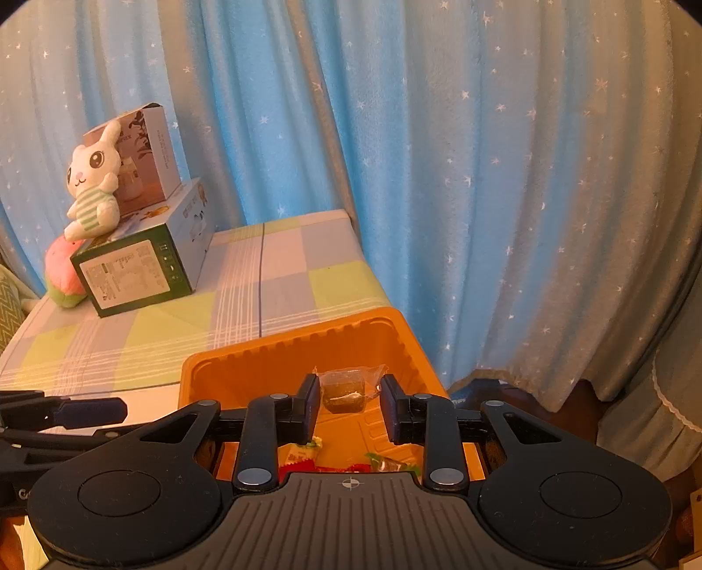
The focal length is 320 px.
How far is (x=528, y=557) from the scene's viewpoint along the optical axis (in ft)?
0.11

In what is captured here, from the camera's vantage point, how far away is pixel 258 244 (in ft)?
1.95

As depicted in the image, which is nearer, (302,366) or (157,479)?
(157,479)

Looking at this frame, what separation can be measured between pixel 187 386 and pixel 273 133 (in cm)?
61.3

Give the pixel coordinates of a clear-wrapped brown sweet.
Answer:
[345, 390]

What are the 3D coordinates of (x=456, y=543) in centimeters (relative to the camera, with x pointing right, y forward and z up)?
(1.7, 3.9, -3.7)

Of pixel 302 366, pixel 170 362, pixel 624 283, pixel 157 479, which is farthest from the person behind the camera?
pixel 624 283

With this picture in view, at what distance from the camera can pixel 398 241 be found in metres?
0.81

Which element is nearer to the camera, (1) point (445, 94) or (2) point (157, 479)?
(2) point (157, 479)

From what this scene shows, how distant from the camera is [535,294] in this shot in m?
0.85

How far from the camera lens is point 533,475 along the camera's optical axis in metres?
0.05

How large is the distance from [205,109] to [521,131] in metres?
0.67

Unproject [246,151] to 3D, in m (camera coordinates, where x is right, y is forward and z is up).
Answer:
(-0.232, 0.666, 0.345)

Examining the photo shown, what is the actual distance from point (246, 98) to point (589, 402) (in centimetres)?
150.5

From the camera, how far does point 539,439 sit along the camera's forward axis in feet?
0.22

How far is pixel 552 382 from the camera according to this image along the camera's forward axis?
3.184 feet

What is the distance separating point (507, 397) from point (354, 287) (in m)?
0.95

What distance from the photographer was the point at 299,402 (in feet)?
0.33
